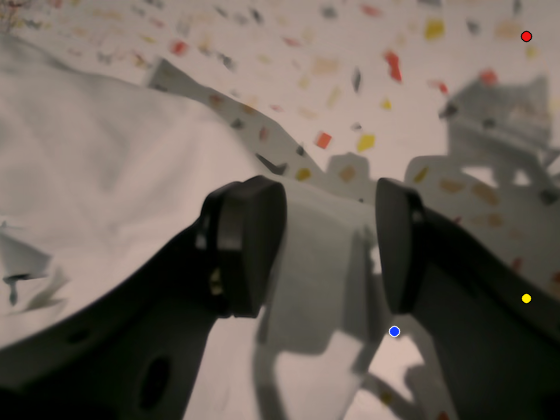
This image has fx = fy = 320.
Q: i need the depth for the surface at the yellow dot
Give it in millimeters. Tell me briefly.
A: Close to 55 mm.
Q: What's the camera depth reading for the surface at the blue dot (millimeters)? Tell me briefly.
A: Around 167 mm.
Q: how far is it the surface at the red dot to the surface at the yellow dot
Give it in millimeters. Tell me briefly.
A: Around 164 mm.
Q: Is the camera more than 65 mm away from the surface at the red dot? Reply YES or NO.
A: YES.
